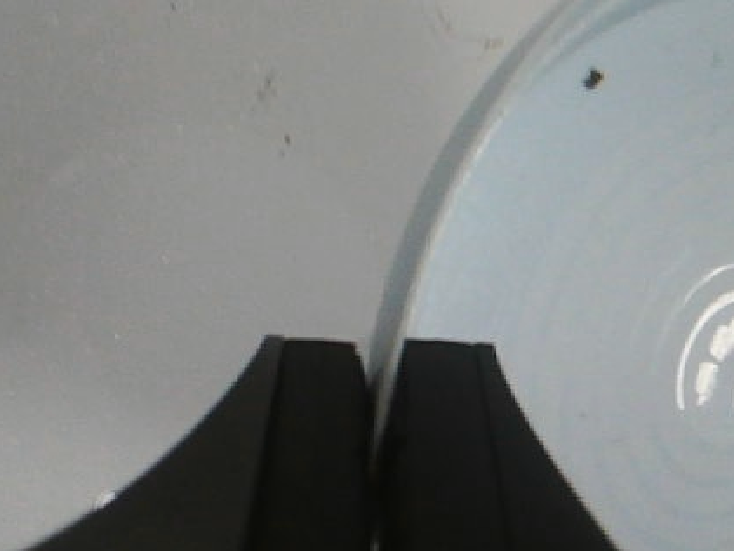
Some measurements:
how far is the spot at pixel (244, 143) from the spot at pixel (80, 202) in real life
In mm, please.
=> Approx. 49 mm.
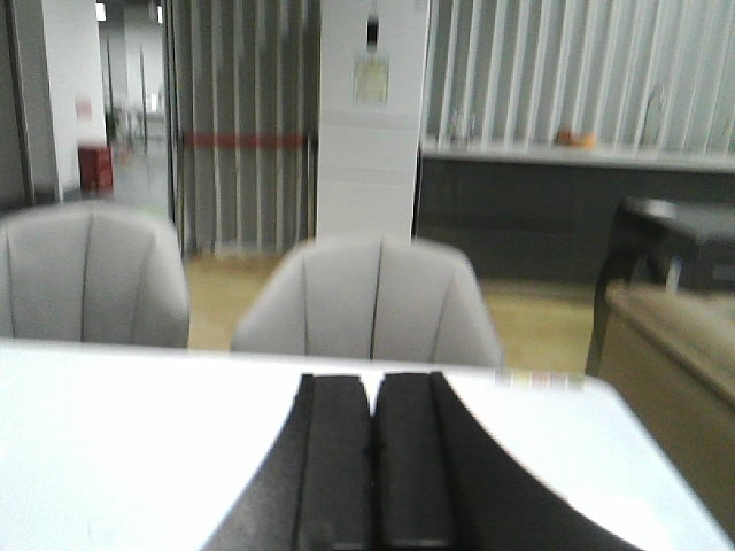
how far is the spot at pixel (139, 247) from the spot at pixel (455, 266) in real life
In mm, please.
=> Approx. 651 mm.
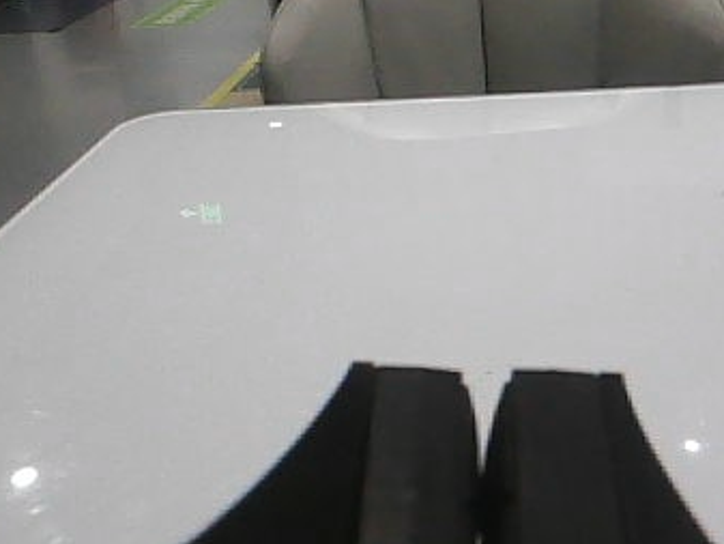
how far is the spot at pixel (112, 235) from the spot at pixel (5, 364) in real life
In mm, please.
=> Approx. 161 mm.
